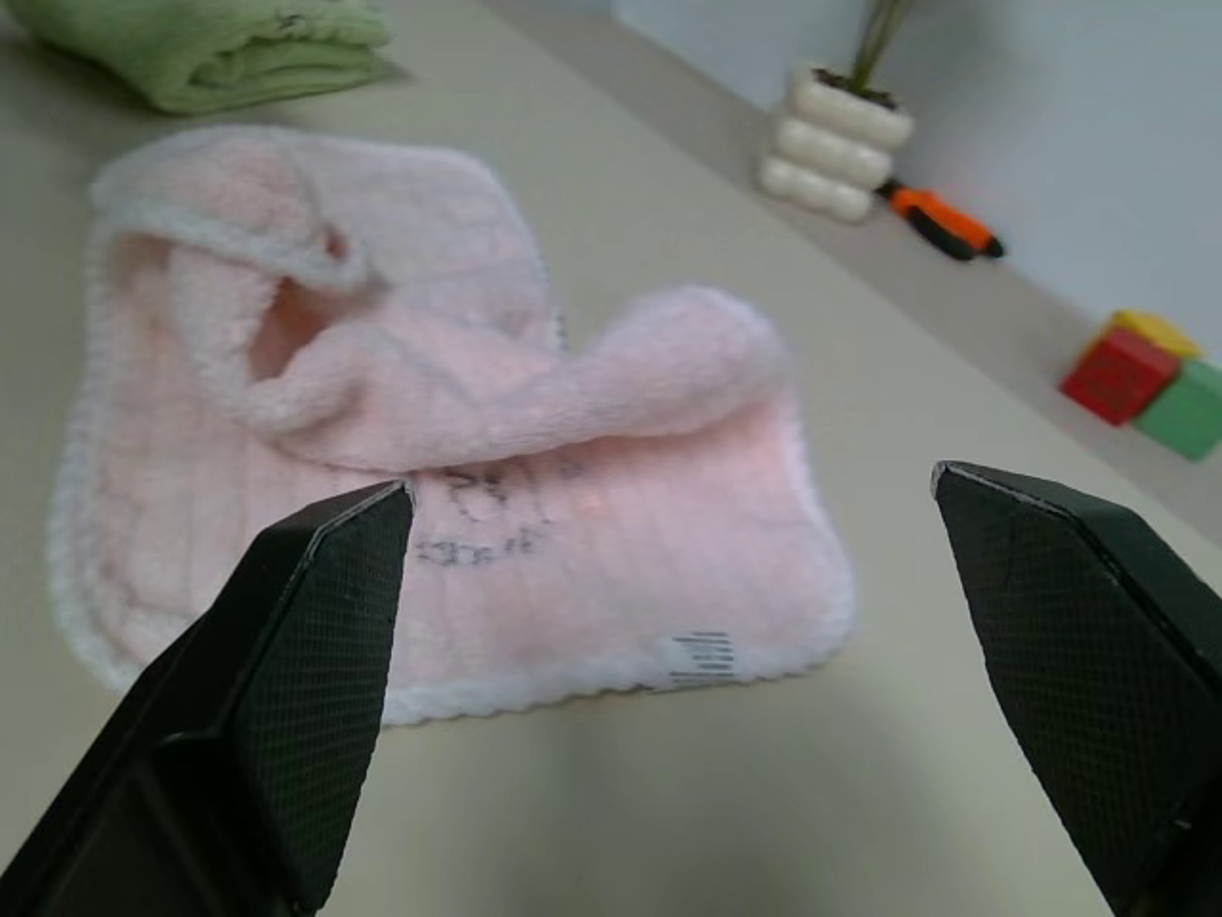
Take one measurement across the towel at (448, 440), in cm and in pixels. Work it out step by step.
Actual span ≈ 24.6 cm
Opposite edges: (77, 395), (814, 485)
Span in pixels = sqrt((814 - 77)^2 + (485 - 395)^2) = 742 px
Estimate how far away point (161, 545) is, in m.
0.194
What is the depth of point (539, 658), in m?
0.195
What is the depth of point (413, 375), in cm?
20.8
